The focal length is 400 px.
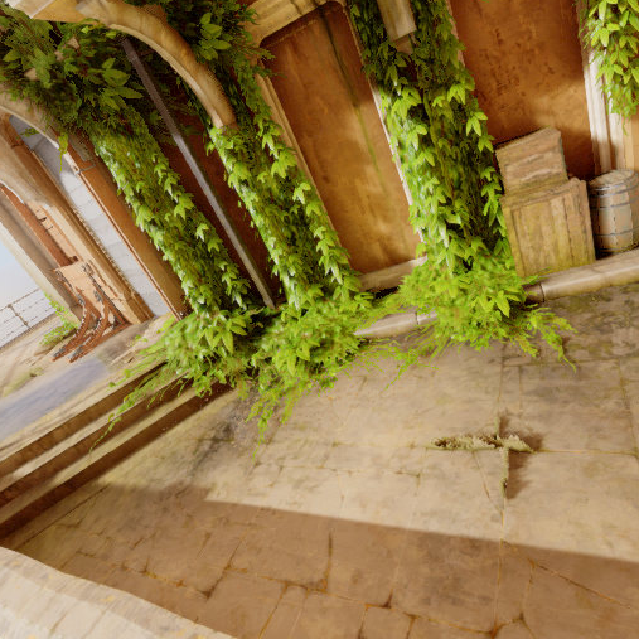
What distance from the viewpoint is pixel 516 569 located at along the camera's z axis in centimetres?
242

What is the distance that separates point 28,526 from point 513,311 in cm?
637

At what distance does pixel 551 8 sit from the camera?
404cm

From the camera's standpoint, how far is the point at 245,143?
5.30 m

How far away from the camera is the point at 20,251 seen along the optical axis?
979 cm

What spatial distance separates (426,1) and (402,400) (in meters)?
4.15

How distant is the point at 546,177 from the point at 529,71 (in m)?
1.20

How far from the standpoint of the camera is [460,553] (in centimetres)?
265

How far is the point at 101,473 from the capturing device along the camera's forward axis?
5.53 metres

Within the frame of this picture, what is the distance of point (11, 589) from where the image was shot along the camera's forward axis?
250cm

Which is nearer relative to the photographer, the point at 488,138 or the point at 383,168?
the point at 488,138

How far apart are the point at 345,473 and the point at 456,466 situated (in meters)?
1.01

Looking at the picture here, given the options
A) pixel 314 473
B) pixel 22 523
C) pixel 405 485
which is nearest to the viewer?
pixel 405 485

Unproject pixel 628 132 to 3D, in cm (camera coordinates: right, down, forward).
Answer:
(340, -205, 417)

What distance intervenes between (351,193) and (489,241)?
2006 mm

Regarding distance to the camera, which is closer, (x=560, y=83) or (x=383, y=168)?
(x=560, y=83)

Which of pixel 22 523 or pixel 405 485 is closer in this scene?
pixel 405 485

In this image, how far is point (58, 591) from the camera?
7.60 ft

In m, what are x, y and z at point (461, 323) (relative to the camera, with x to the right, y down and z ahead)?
(1.70, 0.05, 4.67)

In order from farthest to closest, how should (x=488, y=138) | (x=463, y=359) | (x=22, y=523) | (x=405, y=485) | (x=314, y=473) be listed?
(x=22, y=523), (x=488, y=138), (x=463, y=359), (x=314, y=473), (x=405, y=485)

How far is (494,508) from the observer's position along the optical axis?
2.79 metres

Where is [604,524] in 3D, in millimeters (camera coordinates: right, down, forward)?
(1778, 1279, 2395)

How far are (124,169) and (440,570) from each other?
6097 mm
